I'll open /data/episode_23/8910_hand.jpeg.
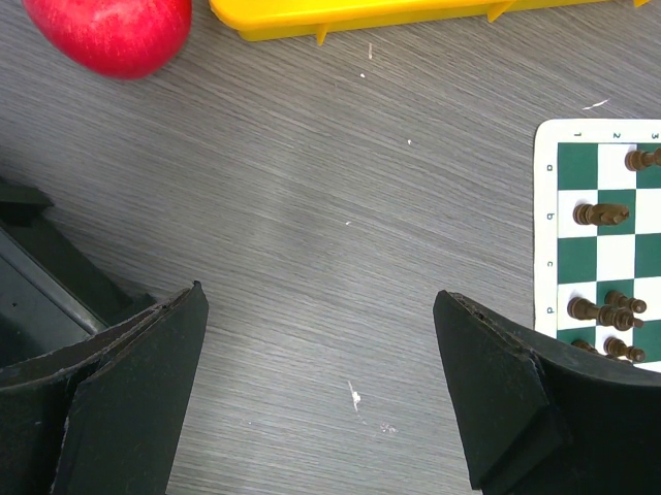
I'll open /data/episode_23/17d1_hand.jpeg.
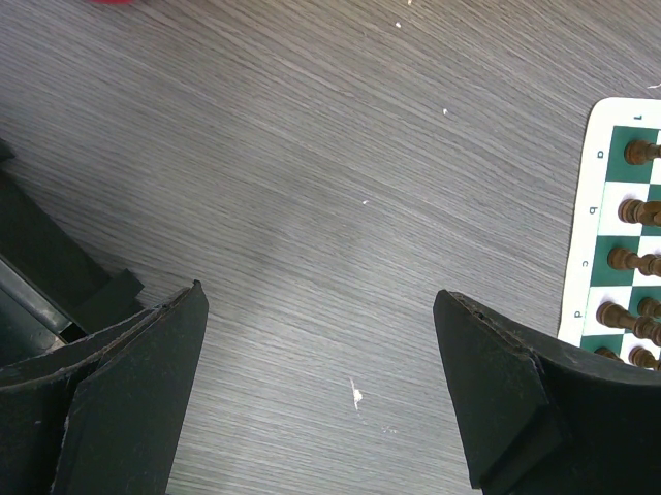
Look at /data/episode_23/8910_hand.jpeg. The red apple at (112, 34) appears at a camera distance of 0.193 m.
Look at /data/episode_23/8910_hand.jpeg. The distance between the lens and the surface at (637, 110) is 0.320 m.
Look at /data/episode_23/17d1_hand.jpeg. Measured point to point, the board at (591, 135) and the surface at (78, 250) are 0.316 m apart.
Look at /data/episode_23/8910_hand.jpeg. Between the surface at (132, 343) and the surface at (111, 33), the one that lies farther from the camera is the surface at (111, 33).
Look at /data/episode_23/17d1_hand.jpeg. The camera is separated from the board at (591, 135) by 0.263 m.
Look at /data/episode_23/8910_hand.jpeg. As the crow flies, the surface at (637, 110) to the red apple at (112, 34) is 0.373 m.
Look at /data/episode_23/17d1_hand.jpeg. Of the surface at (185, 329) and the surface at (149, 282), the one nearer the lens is the surface at (185, 329).
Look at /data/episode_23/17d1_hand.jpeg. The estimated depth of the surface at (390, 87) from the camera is 0.233 m.
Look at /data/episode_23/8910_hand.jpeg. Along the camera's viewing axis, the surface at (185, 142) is 0.258 m out.
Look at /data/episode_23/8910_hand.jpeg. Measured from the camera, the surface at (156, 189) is 0.257 m away.
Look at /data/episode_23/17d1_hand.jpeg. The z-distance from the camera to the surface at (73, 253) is 0.202 m.
